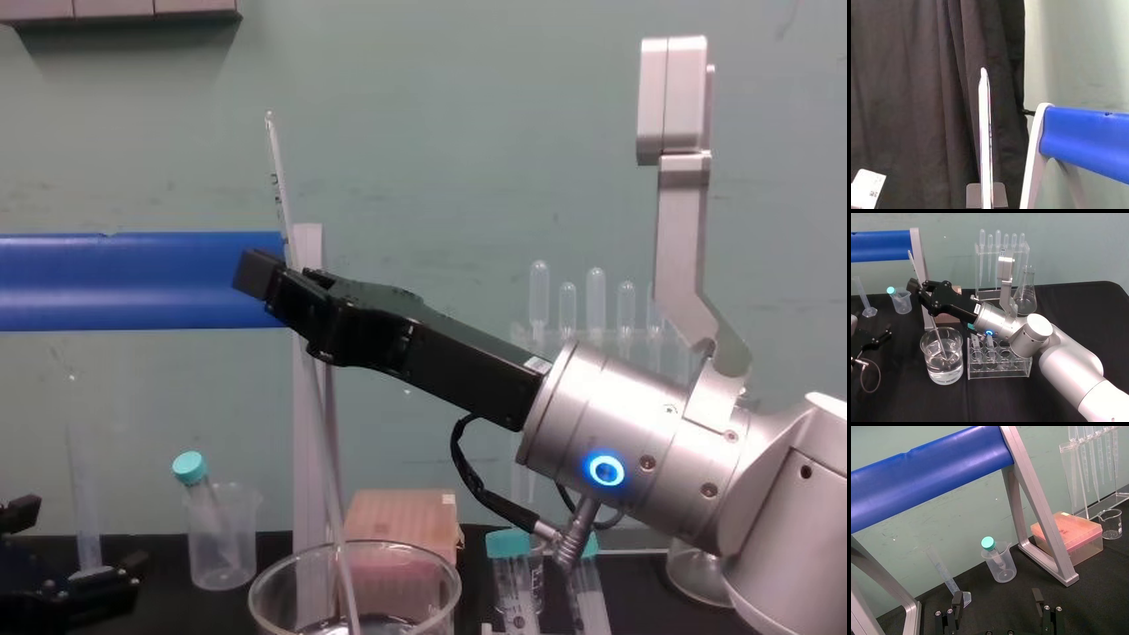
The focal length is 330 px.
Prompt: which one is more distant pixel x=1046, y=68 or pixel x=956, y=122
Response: pixel x=1046, y=68

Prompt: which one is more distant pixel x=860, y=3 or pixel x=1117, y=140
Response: pixel x=860, y=3

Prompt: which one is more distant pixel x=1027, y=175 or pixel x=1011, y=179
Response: pixel x=1011, y=179

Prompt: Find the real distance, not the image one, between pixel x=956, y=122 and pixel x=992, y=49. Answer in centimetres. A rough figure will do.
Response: 25 cm

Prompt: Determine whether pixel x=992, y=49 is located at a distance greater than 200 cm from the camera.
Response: no

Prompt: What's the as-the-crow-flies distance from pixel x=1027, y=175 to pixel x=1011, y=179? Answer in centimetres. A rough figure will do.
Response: 41 cm

